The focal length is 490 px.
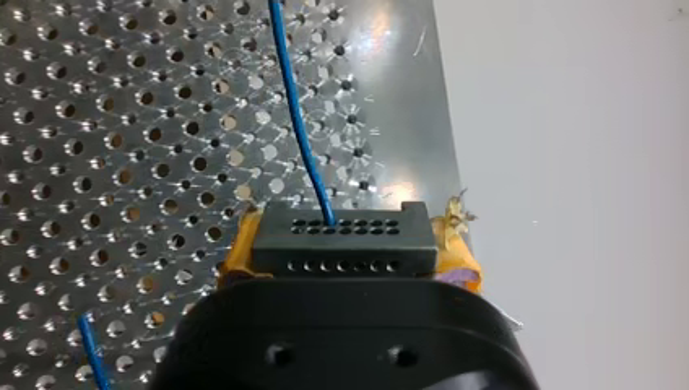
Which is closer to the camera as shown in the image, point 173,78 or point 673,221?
point 173,78

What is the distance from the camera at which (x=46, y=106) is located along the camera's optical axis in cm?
26.4

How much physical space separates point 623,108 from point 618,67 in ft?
0.097

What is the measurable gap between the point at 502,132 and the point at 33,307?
1.011 ft

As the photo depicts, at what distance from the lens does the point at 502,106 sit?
33.6cm

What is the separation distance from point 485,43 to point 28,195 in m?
0.292

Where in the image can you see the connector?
(342,239)

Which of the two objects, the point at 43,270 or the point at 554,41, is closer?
the point at 43,270

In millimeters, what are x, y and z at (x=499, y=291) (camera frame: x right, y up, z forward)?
(108, -58, 345)

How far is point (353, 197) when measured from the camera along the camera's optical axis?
0.299 meters

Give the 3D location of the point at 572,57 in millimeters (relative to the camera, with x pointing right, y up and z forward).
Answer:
(160, 107, 347)

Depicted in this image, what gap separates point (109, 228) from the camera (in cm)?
27.1

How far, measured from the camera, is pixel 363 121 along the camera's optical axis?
0.974ft

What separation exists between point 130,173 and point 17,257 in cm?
7.6

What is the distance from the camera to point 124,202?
0.272 m

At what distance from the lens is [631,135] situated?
0.363 m

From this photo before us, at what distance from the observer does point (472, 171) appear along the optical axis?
0.332 meters

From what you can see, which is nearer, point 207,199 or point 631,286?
point 207,199
